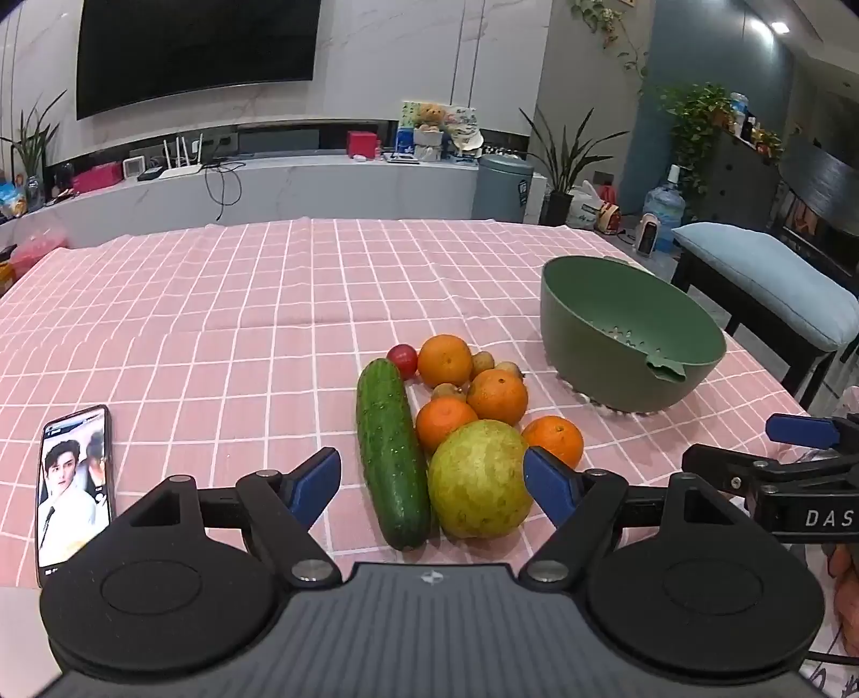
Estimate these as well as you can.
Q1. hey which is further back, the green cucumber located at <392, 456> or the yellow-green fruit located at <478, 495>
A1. The green cucumber.

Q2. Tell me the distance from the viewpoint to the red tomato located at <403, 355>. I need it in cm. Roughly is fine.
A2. 32 centimeters.

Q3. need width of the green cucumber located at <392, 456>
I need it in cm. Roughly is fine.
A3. 4 centimeters.

